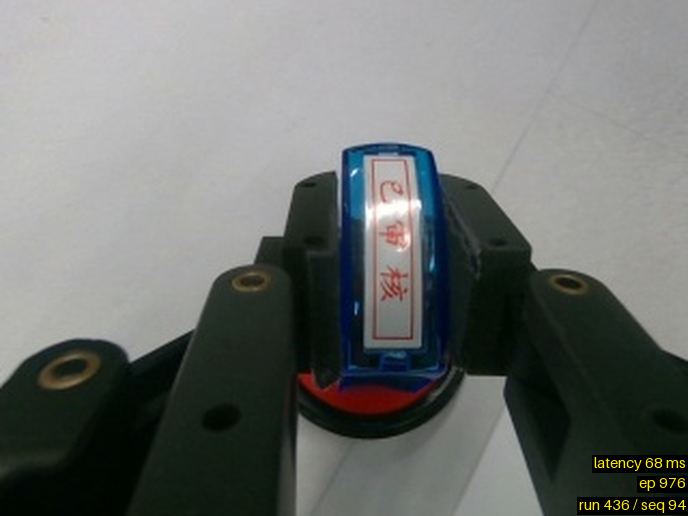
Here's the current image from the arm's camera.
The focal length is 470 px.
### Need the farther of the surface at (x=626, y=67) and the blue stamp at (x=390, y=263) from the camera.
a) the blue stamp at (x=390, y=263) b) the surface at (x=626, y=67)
b

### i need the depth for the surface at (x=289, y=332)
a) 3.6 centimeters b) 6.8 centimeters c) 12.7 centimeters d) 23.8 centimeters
b

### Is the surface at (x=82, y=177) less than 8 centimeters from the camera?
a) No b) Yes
a

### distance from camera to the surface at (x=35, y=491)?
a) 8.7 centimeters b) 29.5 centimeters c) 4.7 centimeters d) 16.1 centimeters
c

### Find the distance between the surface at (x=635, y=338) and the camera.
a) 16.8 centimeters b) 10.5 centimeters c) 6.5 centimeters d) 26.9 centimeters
c

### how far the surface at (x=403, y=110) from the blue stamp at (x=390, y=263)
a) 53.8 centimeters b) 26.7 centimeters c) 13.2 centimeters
c

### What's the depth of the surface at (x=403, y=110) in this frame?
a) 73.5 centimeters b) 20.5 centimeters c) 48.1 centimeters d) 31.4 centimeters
b

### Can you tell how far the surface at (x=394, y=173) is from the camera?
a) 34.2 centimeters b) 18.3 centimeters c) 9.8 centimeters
c

